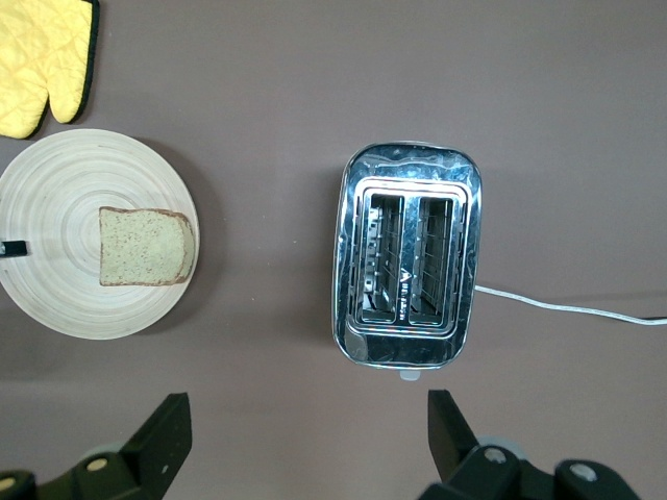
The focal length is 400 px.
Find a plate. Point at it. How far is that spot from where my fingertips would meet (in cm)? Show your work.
Where the fingertips would meet: pixel (309, 398), depth ≈ 16.4 cm
Plate: pixel (75, 172), depth ≈ 58.2 cm
Forward = object depth - fingertip depth = 58.2 - 16.4 = 41.8 cm
Right of the fingertips ≈ -36.8 cm
Down from the fingertips ≈ -17.5 cm
Total distance = √(forward² + right² + down²) = √(41.8² + (-36.8)² + (-17.5)²) = 58.4 cm
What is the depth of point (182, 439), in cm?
14.2
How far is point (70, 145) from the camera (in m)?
0.568
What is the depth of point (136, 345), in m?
0.631
